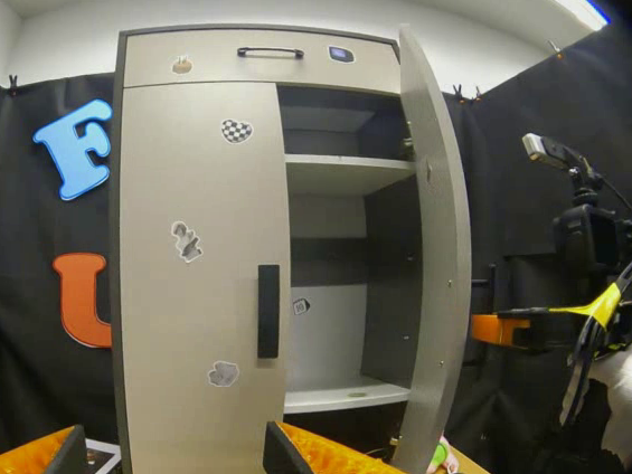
From where the picture was taken, the pale grey double-door shoe cabinet at <203, 58> is about 51 cm away.
The camera depth at the surface at <316, 404> is 53 cm.
The surface at <209, 187> lies at roughly 48 cm from the camera.
With the surface at <460, 443> set to zero depth, the surface at <88, 48> sits at 23 cm.
The depth of the surface at <195, 280> is 46 cm.
The z-distance from the camera to the surface at <16, 389> is 67 cm.
The z-distance from the camera to the surface at <118, 278> is 42 cm.
